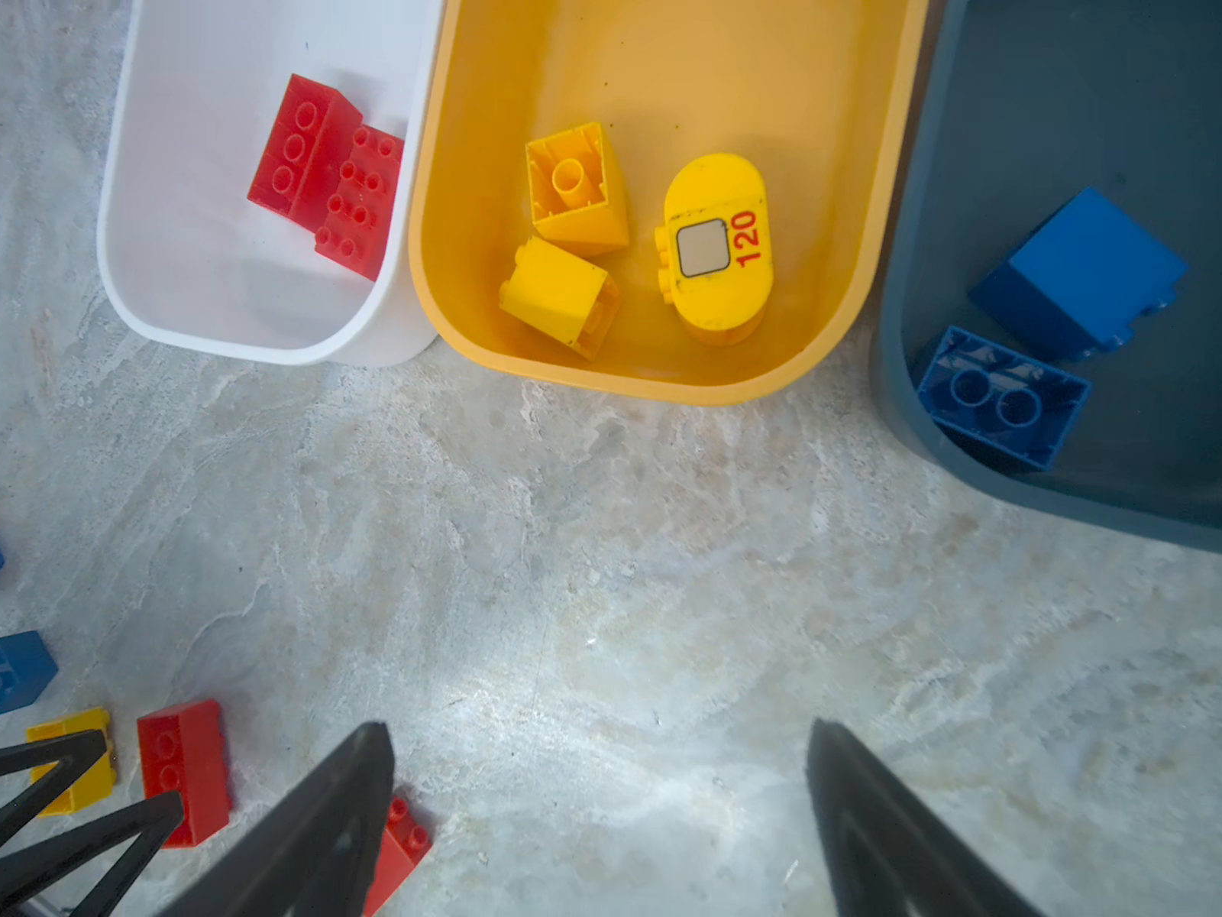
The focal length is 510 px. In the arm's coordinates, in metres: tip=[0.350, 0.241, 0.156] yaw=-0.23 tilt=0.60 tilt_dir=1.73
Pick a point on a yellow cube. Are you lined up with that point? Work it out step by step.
Yellow cube: at (559, 294)
Going straight down, the gripper lands at: (673, 604)
Offset right in the image ≈ -0.041 m
Offset up in the image ≈ 0.122 m
Image right, in the arm's axes = (cos(yaw), sin(yaw)) = (cos(-0.23), sin(-0.23)) = (0.974, -0.228)
Image up, in the arm's axes = (-sin(yaw), cos(yaw)) = (0.228, 0.974)
Move = offset right * image right + offset up * image up = -0.041 * (0.974, -0.228) + 0.122 * (0.228, 0.974) = (-0.012, 0.128) m
Goal = tip + move = (0.350, 0.241) + (-0.012, 0.128) = (0.338, 0.369) m
Distance to move = sqrt((-0.012)^2 + 0.128^2) = 0.129 m
Lined up (within 0.02 m)? 0.129 >= 0.02, so no
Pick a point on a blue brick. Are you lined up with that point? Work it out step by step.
Blue brick: at (1089, 275)
Going straight down, the gripper lands at: (673, 604)
Offset right in the image ≈ 0.140 m
Offset up in the image ≈ 0.111 m
Image right, in the arm's axes = (cos(yaw), sin(yaw)) = (cos(-0.23), sin(-0.23)) = (0.974, -0.228)
Image up, in the arm's axes = (-sin(yaw), cos(yaw)) = (0.228, 0.974)
Move = offset right * image right + offset up * image up = 0.140 * (0.974, -0.228) + 0.111 * (0.228, 0.974) = (0.162, 0.076) m
Goal = tip + move = (0.350, 0.241) + (0.162, 0.076) = (0.512, 0.317) m
Distance to move = sqrt(0.162^2 + 0.076^2) = 0.179 m
Lined up (within 0.02 m)? 0.179 >= 0.02, so no
